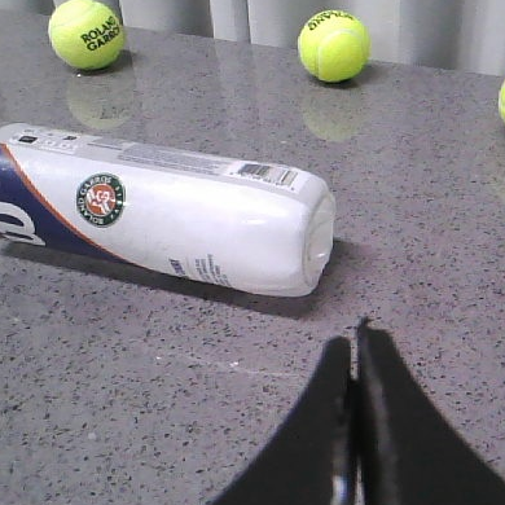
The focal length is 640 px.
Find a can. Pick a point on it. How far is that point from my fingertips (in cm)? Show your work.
Where the fingertips would meet: at (363, 382), depth ~ 11.7 cm
Can: at (245, 225), depth ~ 33.2 cm
Ahead = object depth - fingertip depth = 33.2 - 11.7 = 21.5 cm
Right of the fingertips ~ -5.6 cm
Down from the fingertips ~ -2.3 cm
Total distance = sqrt(ahead**2 + right**2 + down**2) = sqrt(21.5**2 + (-5.6)**2 + (-2.3)**2) = 22.3 cm
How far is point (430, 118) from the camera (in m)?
0.564
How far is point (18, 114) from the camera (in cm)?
56.3
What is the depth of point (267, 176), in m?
0.347
